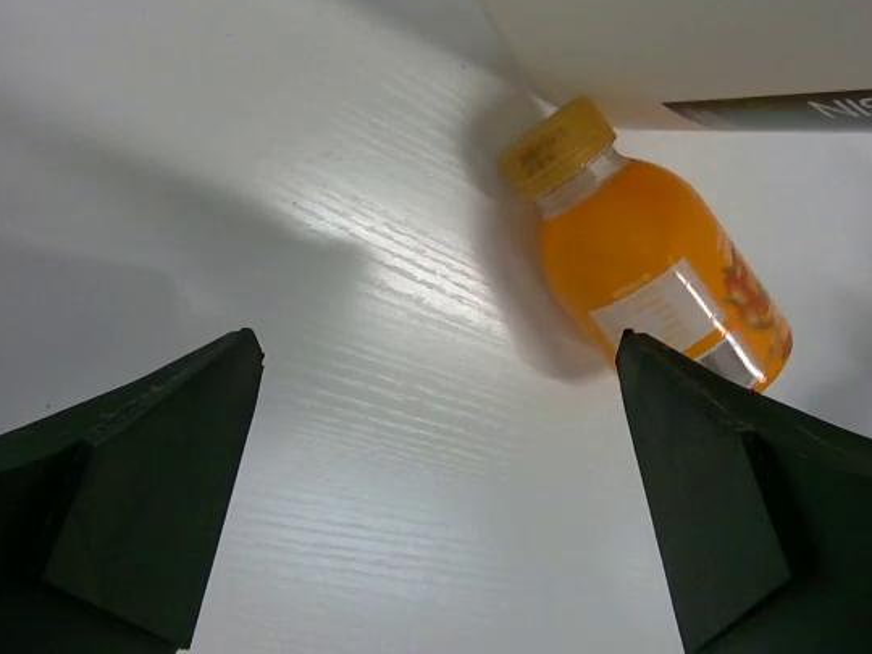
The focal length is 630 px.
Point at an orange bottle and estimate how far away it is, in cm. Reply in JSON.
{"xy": [640, 257], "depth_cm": 20.8}
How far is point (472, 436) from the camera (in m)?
0.25
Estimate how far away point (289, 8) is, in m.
0.20
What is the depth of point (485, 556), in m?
0.26
